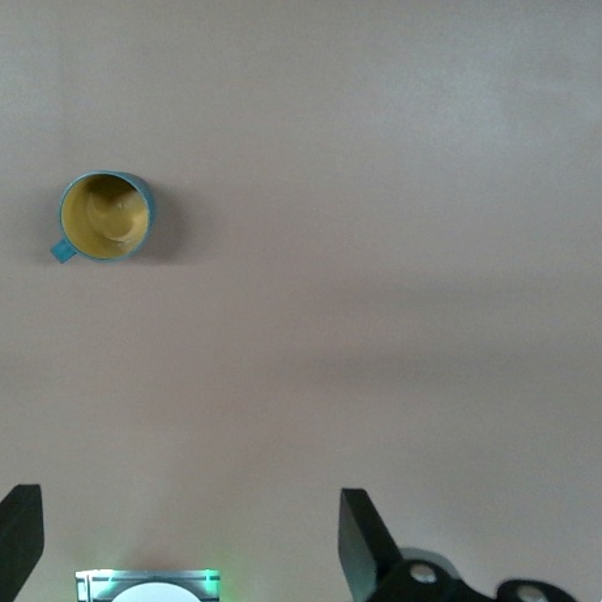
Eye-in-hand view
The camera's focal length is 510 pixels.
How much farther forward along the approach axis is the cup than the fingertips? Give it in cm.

40.0 cm

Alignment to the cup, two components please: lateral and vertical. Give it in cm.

11.5 cm to the left, 13.0 cm up

